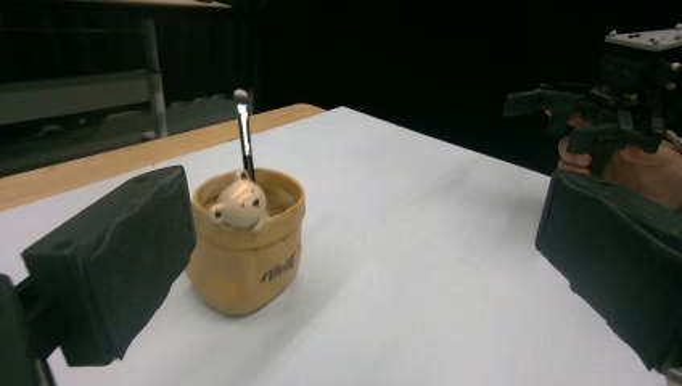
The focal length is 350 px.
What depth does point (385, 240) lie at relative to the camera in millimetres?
350

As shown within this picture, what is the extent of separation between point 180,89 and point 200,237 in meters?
2.391

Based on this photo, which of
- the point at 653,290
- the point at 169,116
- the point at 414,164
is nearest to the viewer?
the point at 653,290

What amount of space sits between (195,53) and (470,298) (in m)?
2.463

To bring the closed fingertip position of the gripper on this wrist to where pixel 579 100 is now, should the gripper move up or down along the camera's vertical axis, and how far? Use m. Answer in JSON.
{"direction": "up", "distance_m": 0.095}

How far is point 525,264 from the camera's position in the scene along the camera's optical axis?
0.348 m

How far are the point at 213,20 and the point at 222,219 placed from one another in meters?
1.260

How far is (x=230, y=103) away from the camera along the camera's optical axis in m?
2.589

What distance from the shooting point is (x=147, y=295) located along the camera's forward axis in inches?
2.67

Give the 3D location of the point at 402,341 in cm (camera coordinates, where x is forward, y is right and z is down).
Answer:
(24.9, 4.4, 10.6)

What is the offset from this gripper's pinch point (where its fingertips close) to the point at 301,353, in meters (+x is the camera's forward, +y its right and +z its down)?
(0.122, -0.031, 0.110)

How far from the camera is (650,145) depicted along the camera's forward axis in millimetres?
304

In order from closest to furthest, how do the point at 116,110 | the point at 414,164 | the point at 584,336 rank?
1. the point at 584,336
2. the point at 414,164
3. the point at 116,110

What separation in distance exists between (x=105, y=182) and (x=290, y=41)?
1.084 m

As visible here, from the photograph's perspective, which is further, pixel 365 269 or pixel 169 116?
pixel 169 116

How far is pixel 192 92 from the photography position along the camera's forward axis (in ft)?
7.781

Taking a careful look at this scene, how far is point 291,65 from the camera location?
1314 mm

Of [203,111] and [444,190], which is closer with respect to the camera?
[444,190]

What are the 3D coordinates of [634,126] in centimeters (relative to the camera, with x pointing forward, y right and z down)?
(32.5, 27.5, -6.3)

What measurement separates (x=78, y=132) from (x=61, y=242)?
226.2 centimetres

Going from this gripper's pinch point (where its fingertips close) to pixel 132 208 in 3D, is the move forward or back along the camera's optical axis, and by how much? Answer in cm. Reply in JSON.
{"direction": "back", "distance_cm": 4.2}

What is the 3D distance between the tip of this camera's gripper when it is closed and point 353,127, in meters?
0.519

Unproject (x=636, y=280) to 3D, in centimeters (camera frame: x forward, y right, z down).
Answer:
(6.4, 5.4, 1.6)

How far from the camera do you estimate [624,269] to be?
6.6 cm

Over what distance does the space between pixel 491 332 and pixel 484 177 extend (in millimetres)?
292

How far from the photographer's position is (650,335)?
0.062 meters

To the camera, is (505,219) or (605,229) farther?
(505,219)
